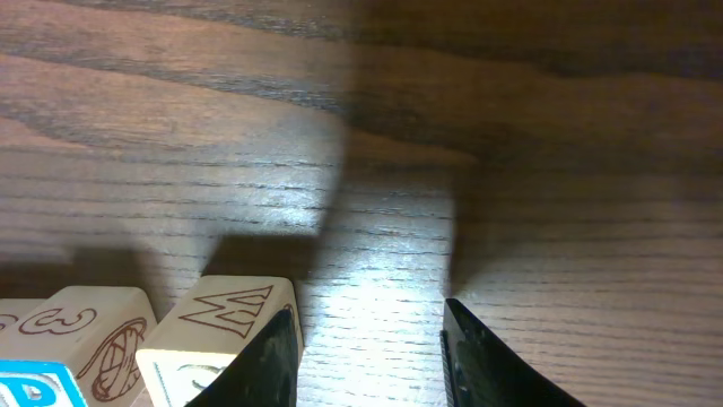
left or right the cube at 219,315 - left
